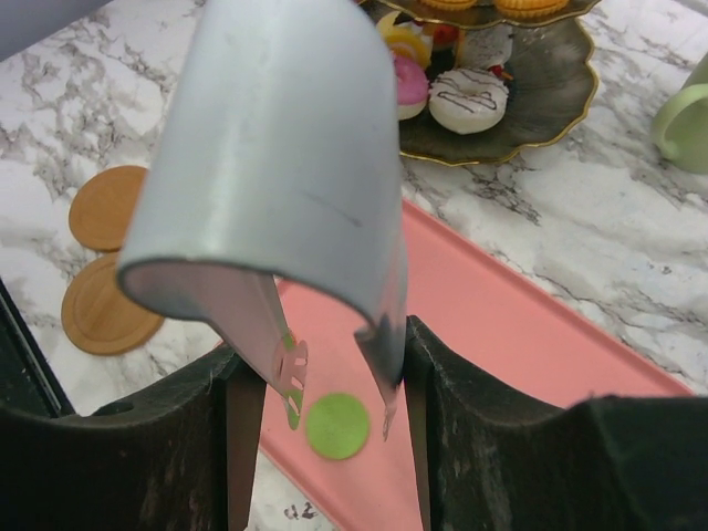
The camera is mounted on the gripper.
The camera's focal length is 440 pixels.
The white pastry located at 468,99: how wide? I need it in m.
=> Maybe 0.067 m.
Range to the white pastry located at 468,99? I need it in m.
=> The camera is 0.376 m from the white pastry located at 468,99.
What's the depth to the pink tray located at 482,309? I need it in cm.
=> Its depth is about 33.6 cm.
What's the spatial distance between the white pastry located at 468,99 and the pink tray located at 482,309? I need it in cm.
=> ~18.4 cm
